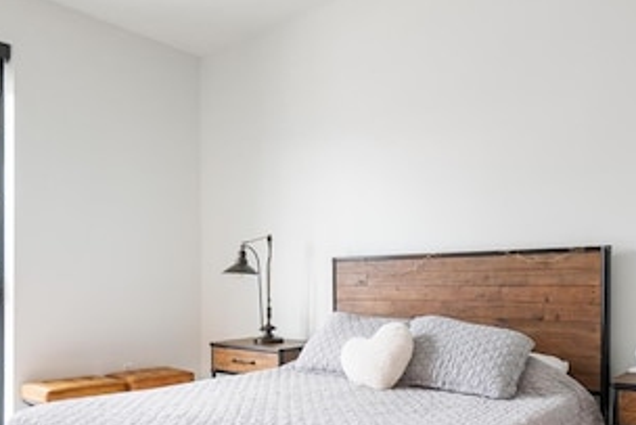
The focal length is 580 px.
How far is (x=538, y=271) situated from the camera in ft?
9.59

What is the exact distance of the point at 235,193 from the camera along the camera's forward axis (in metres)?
4.61

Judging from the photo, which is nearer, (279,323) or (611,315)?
(611,315)

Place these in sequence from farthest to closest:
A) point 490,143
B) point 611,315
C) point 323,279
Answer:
point 323,279 > point 490,143 > point 611,315

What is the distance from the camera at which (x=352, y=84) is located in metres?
3.93

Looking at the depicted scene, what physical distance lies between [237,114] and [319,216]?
1.20 metres

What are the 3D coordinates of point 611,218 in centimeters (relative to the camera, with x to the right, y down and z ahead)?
(141, 5, 281)

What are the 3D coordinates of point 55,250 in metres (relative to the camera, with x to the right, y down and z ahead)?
(-1.78, 0.27, 3.86)

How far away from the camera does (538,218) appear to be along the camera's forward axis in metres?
3.03

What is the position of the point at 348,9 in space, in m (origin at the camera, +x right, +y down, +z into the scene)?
(0.19, -1.30, 4.01)

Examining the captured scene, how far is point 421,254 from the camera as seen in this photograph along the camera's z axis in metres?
3.41

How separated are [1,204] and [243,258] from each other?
1.63 metres

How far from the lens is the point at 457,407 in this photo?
2.20 m

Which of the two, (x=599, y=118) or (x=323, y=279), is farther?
(x=323, y=279)

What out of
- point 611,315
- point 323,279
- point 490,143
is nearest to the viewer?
point 611,315

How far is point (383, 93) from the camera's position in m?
3.76

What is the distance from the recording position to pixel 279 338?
408 cm

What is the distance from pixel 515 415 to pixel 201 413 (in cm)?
117

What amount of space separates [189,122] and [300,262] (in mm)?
1612

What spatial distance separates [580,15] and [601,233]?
1.09 m

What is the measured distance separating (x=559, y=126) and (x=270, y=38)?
231 centimetres

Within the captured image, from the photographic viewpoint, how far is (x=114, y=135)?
430cm

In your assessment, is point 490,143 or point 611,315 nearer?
point 611,315
